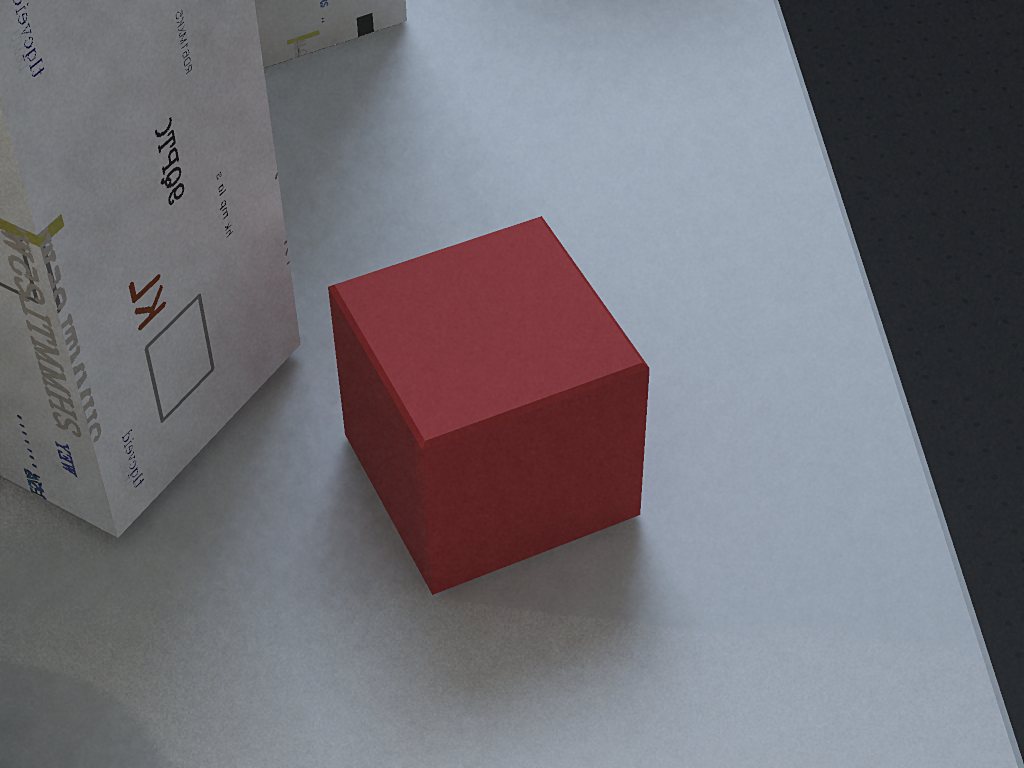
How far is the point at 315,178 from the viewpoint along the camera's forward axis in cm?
47.1

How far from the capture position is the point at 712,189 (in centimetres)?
46.7

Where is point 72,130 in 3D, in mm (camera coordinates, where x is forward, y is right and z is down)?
(326, -75, -43)

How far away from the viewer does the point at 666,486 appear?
405mm

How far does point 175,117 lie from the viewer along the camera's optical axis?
1.153 ft

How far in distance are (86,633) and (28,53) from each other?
12.6 centimetres

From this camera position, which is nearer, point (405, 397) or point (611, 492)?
point (405, 397)

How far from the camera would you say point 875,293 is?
1455 millimetres

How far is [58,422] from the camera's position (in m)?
0.372

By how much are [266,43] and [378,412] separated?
157mm

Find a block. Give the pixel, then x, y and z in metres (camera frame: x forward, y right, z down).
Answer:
[490, 401], at (0.358, -0.004, 0.003)

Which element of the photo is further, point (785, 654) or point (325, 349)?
point (325, 349)

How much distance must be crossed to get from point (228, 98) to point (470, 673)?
0.397 feet

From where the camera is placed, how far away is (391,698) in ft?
1.213

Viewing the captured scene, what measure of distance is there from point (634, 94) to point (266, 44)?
96mm

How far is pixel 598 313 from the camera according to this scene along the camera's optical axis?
37.3 centimetres

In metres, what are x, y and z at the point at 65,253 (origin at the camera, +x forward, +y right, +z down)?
(0.338, -0.079, -0.023)

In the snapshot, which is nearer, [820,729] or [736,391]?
[820,729]
